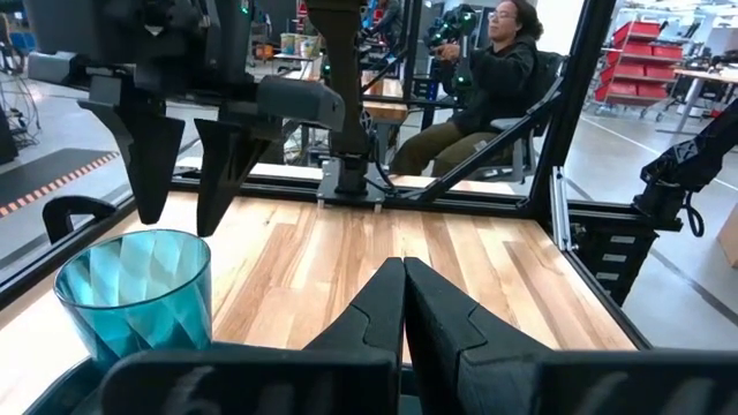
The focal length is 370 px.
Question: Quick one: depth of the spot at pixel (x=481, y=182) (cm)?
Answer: Approx. 91.5cm.

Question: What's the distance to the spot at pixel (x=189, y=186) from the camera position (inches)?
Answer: Approx. 28.8in.

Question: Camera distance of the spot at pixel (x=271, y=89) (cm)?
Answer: Approx. 19.1cm.

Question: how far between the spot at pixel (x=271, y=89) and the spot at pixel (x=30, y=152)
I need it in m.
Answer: Approx. 4.216m.

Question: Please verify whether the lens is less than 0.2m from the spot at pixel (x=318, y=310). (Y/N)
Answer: N.

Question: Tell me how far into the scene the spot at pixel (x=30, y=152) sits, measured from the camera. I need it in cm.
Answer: Approx. 320.8cm.

